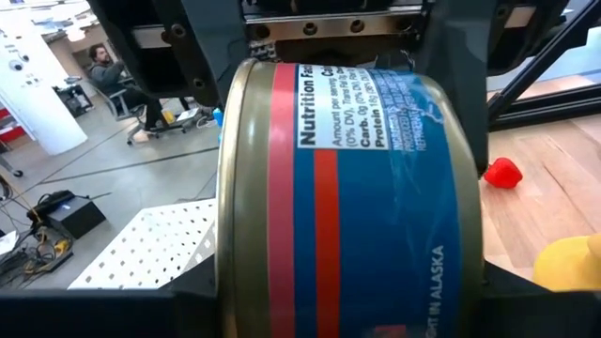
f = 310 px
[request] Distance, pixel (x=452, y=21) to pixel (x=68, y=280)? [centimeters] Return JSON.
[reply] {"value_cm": 279.0}
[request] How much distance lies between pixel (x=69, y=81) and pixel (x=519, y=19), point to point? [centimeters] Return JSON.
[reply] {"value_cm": 685.1}
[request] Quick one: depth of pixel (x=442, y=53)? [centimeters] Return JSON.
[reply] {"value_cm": 10.4}
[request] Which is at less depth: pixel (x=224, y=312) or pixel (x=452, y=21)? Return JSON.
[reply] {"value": "pixel (x=224, y=312)"}
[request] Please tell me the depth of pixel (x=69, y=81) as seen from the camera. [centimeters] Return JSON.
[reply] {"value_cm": 530.5}
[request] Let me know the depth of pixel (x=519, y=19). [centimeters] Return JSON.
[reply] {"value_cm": 12.8}
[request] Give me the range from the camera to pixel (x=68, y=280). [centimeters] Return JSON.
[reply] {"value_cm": 213.9}
